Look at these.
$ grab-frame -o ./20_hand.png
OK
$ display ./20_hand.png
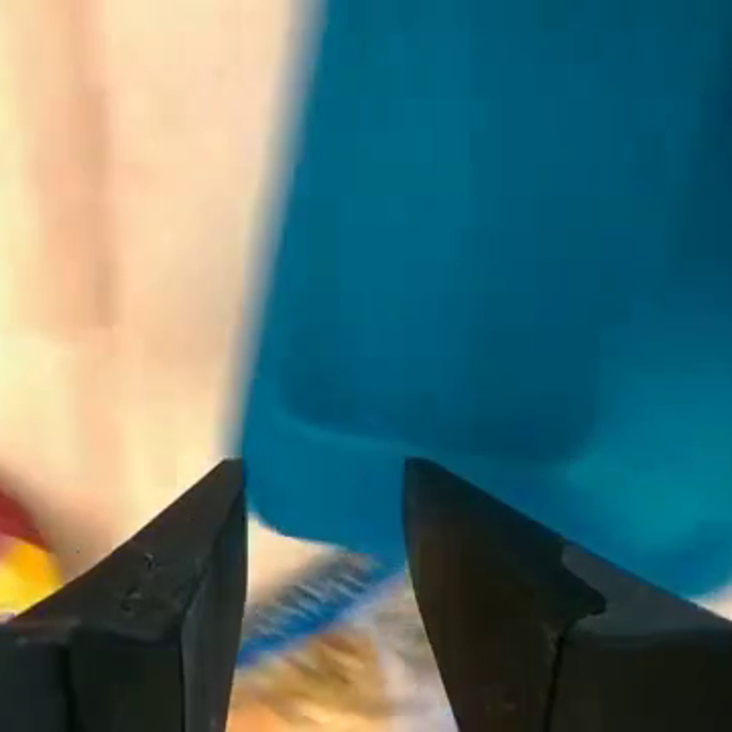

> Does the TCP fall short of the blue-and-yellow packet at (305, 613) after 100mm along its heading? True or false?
false
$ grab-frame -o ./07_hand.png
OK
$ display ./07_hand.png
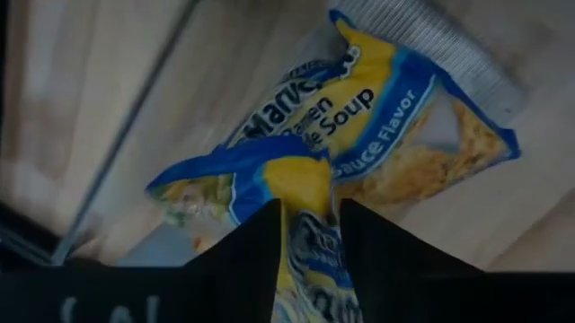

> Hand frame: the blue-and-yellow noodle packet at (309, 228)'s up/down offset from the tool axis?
down 2mm
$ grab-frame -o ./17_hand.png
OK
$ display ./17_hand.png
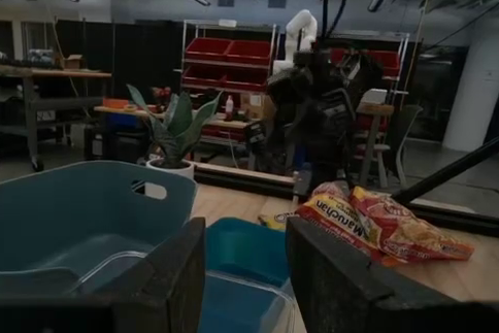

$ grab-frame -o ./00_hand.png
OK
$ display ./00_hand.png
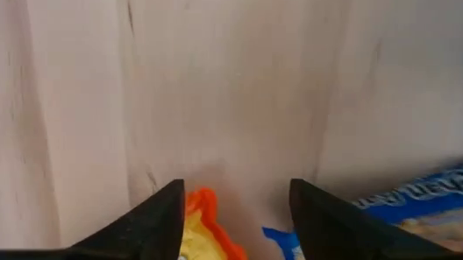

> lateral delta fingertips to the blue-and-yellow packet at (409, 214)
right 68mm
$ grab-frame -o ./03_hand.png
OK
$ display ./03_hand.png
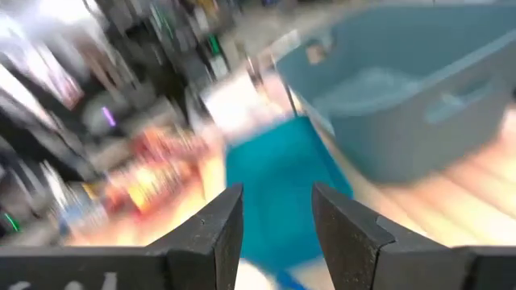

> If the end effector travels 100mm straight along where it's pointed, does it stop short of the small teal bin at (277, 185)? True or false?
true
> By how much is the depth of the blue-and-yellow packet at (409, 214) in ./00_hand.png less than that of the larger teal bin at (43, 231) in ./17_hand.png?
312mm
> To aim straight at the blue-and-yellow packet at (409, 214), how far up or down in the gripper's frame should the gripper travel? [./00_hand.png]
down 11mm
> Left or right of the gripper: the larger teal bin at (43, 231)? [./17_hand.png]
left
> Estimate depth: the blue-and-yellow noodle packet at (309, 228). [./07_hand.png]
roughly 105mm
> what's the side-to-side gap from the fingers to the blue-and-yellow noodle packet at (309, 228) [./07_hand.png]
left 3mm
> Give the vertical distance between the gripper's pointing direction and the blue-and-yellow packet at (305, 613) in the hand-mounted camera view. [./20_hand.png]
down 98mm
